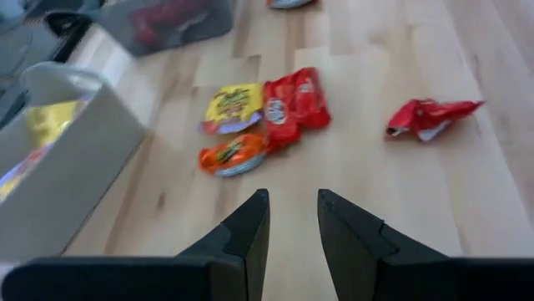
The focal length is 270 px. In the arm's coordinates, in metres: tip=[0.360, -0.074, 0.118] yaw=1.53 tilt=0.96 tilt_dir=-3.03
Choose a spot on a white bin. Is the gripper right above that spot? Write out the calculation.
White bin: pixel (52, 201)
Spot straight below the gripper: (316, 264)
Offset right in the picture: about -0.230 m
Offset up in the picture: about 0.055 m
Picture right, in the arm's axes = (cos(yaw), sin(yaw)) = (cos(1.53), sin(1.53)) = (0.041, 0.999)
Picture up, in the arm's axes = (-sin(yaw), cos(yaw)) = (-0.999, 0.041)
Move = offset right * picture right + offset up * picture up = -0.230 * (0.041, 0.999) + 0.055 * (-0.999, 0.041) = (-0.064, -0.228) m
Goal = tip + move = (0.360, -0.074) + (-0.064, -0.228) = (0.296, -0.302) m
Distance to move = sqrt((-0.064)^2 + (-0.228)^2) = 0.237 m
Lined up (within 0.02 m)? 0.237 >= 0.02, so no
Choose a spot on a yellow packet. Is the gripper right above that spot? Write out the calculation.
Yellow packet: pixel (232, 113)
Spot straight below the gripper: (316, 264)
Offset right in the picture: about -0.075 m
Offset up in the picture: about 0.154 m
Picture right, in the arm's axes = (cos(yaw), sin(yaw)) = (cos(1.53), sin(1.53)) = (0.041, 0.999)
Picture up, in the arm's axes = (-sin(yaw), cos(yaw)) = (-0.999, 0.041)
Move = offset right * picture right + offset up * picture up = -0.075 * (0.041, 0.999) + 0.154 * (-0.999, 0.041) = (-0.157, -0.069) m
Goal = tip + move = (0.360, -0.074) + (-0.157, -0.069) = (0.203, -0.143) m
Distance to move = sqrt((-0.157)^2 + (-0.069)^2) = 0.171 m
Lined up (within 0.02 m)? 0.171 >= 0.02, so no
